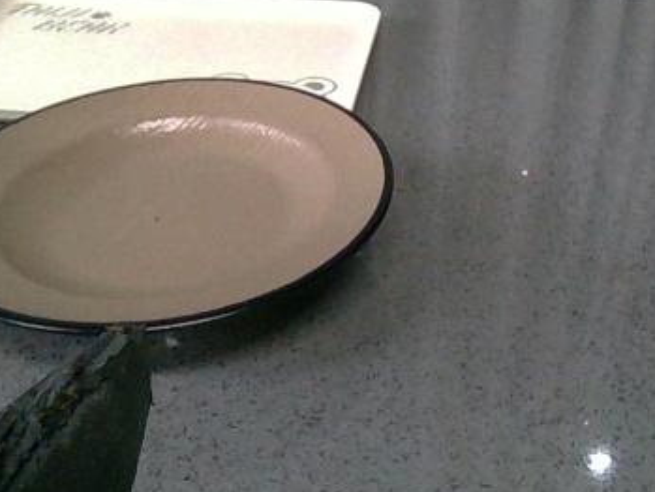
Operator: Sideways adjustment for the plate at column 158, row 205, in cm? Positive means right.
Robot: -12.6
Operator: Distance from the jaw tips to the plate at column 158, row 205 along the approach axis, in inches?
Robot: 10.3
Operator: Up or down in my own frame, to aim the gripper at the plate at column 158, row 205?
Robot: down
